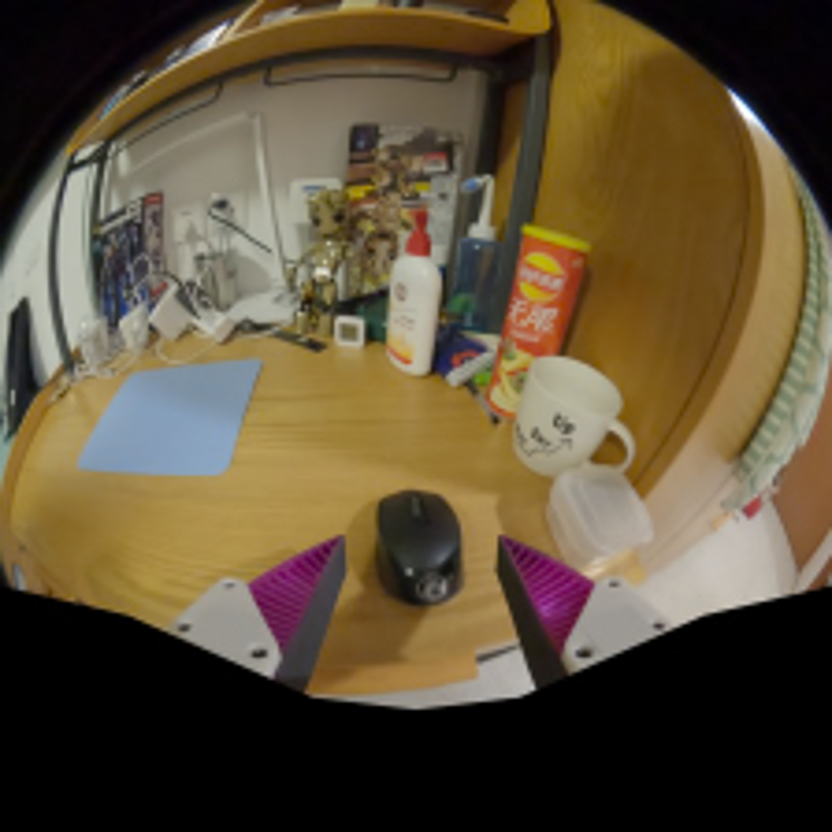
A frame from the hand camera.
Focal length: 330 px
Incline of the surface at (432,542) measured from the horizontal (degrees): 6
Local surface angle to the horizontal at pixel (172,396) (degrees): 0
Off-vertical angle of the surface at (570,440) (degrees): 4
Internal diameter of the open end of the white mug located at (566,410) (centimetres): 8
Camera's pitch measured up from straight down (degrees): 50
